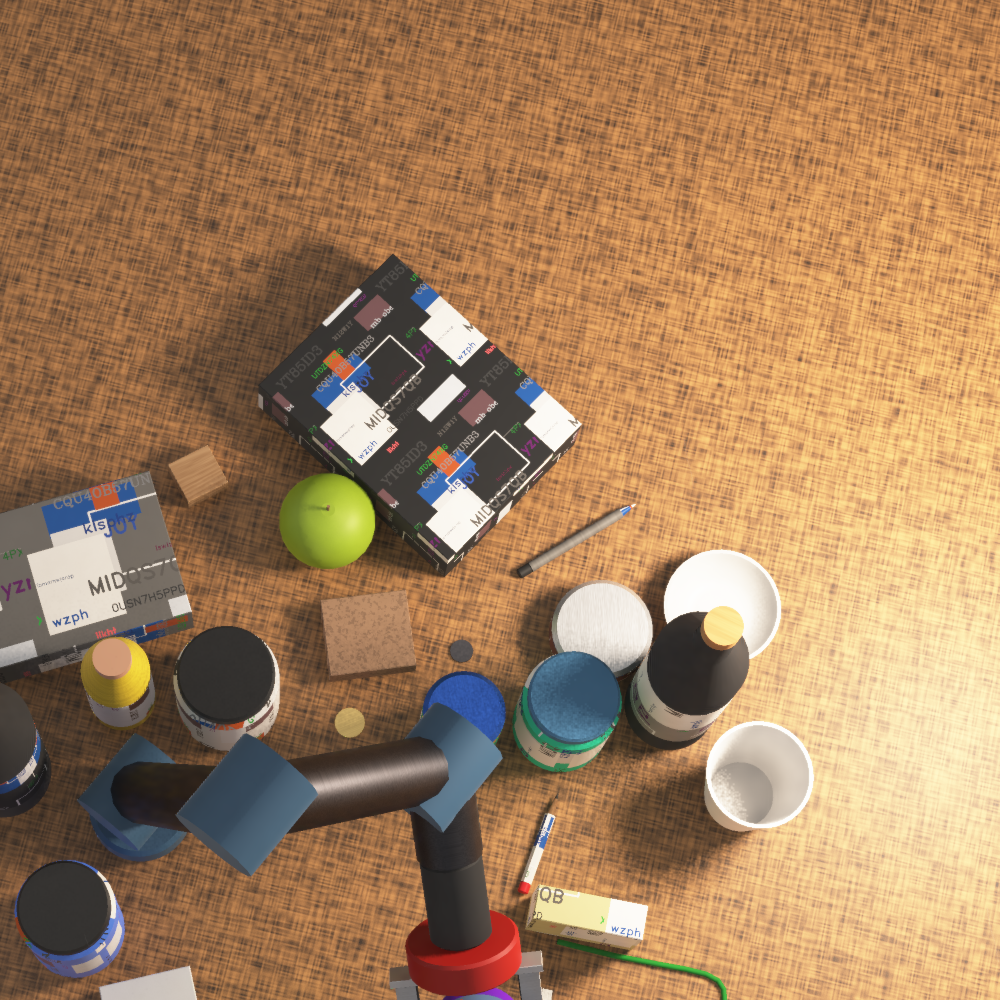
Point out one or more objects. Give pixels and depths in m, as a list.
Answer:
- box (367, 635): 2.320 m
- bowl (730, 588): 2.377 m

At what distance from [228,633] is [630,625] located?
1.126 ft

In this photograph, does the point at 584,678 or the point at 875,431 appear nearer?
the point at 584,678

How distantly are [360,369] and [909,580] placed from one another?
50.4 cm

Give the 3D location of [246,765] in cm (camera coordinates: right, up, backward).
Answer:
(-16.2, -17.0, -178.4)

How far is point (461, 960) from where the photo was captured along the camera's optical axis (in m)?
2.00

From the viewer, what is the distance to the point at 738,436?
2419 mm

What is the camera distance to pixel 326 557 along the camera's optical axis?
7.564ft

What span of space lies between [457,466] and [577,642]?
17.8cm

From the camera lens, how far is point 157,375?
2.39 metres

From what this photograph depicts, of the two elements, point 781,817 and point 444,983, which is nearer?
point 444,983

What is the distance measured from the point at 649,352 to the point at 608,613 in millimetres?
249

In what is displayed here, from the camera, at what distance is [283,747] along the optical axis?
7.597 feet

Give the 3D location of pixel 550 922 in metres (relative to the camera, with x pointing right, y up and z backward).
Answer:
(0.040, -0.337, -2.223)

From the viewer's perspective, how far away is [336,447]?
232.5 cm

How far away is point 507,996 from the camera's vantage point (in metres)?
2.11

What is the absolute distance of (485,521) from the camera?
2.32 meters

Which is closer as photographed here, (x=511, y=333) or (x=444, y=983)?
(x=444, y=983)
